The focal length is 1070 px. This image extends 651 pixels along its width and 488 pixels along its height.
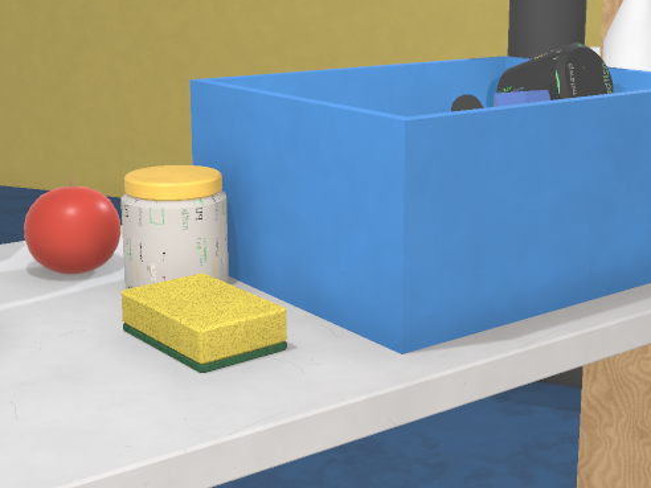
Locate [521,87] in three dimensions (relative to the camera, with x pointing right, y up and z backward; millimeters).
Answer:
(188, 149, -1012)

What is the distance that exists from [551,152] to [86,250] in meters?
0.405

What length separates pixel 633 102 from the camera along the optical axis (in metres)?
0.870

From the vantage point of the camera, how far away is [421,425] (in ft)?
7.516

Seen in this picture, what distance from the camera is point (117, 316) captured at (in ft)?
2.814

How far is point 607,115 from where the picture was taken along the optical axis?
0.855m

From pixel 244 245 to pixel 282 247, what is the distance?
61 millimetres

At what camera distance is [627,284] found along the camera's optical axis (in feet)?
3.007

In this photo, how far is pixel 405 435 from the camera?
224.2 cm

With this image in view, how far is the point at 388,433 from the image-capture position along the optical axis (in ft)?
7.399

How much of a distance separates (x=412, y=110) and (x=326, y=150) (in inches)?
12.63

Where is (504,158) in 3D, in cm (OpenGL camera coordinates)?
(13.4, 6.4, -79.4)

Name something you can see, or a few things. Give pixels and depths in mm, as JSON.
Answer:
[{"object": "jar", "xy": [173, 224], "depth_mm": 876}, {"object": "sponge", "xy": [204, 322], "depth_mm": 747}]

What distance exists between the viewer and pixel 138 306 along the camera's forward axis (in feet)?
2.618
